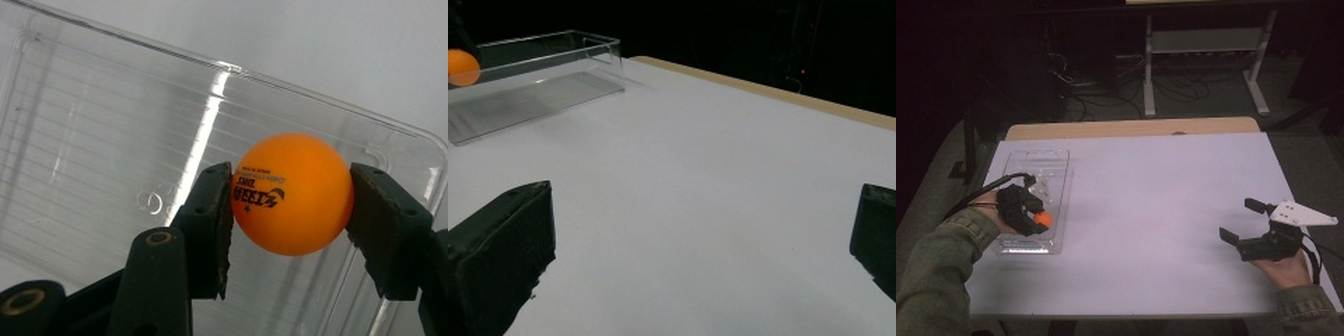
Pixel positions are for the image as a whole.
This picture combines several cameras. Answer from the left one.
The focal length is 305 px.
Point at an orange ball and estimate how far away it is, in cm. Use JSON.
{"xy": [291, 194], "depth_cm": 7.4}
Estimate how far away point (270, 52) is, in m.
0.183
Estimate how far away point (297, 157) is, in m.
0.079
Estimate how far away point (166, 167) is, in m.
0.194
